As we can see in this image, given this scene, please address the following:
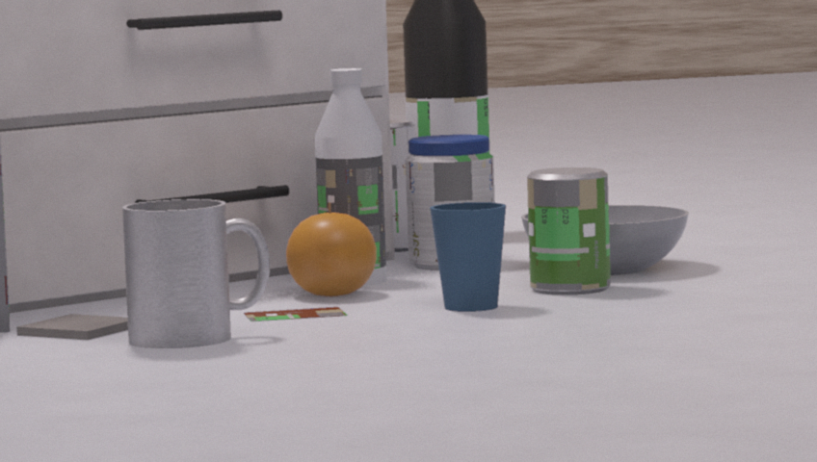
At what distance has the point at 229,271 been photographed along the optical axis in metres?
2.604

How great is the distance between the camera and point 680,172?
3522mm

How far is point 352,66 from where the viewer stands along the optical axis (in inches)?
105.58

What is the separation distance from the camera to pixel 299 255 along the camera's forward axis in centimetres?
247.2

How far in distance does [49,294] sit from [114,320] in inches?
5.84

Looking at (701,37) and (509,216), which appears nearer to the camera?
(509,216)

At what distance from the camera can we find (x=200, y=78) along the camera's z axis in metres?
2.567

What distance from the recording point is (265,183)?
262.4 cm

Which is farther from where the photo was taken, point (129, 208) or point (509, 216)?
point (509, 216)

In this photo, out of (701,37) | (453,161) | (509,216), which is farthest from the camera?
(701,37)

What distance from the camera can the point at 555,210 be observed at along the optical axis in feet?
8.034

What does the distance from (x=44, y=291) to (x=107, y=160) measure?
0.136 m

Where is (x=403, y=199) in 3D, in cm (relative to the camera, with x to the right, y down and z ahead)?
(-0.5, -3.2, 279.9)

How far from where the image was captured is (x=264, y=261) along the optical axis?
2.282 metres

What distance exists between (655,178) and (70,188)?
1.160 meters

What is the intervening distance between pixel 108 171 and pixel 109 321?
216 mm

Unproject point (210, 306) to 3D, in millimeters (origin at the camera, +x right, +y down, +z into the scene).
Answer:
(-164, 62, 2240)
